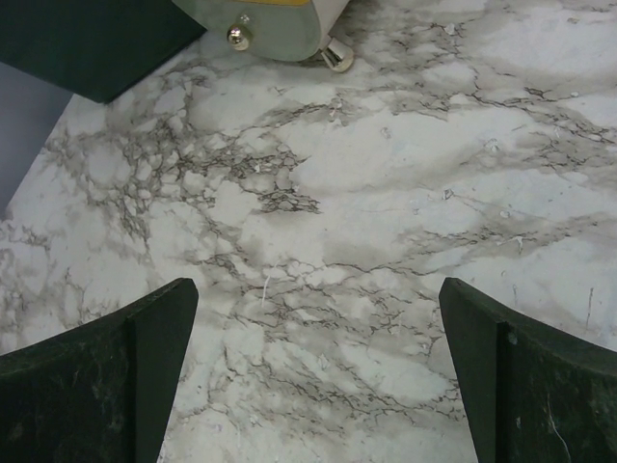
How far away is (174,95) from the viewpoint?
20.70 inches

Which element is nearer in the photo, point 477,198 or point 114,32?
point 477,198

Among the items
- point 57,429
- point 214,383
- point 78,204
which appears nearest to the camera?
point 57,429

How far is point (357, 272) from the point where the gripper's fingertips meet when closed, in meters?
0.157

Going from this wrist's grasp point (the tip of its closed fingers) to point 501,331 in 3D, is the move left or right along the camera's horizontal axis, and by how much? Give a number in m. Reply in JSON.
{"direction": "right", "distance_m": 0.042}

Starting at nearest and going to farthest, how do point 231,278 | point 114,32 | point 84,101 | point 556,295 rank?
point 556,295 < point 231,278 < point 114,32 < point 84,101

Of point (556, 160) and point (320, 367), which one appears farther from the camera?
point (320, 367)

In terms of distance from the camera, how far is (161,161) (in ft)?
1.595

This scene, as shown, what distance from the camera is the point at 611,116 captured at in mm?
247

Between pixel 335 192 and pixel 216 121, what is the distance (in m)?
0.192

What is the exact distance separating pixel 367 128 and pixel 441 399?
0.214 m

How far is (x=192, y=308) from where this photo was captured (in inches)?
5.85

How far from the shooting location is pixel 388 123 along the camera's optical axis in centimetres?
33.7

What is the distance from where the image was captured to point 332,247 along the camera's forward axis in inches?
12.66

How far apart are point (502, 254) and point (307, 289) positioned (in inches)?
5.60

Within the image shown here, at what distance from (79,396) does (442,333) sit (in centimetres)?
21.7

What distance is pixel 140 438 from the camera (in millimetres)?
108

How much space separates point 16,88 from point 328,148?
56.5 cm

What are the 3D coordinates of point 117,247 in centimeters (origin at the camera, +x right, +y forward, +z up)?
(-21.0, 47.1, -1.8)

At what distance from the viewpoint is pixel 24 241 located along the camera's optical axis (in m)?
0.589

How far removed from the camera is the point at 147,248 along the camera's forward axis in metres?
0.442

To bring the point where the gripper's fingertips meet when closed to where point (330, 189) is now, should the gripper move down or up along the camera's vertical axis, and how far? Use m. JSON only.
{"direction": "up", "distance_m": 0.054}

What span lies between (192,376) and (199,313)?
0.052 m

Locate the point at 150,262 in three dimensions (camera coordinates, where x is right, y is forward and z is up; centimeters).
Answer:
(-15.8, 43.0, -3.2)

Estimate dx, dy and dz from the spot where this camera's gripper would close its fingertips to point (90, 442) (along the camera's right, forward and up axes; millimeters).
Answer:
(-46, -63, -23)

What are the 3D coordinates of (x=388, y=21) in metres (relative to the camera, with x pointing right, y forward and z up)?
(0.073, 0.378, 0.192)

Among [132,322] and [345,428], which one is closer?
[132,322]
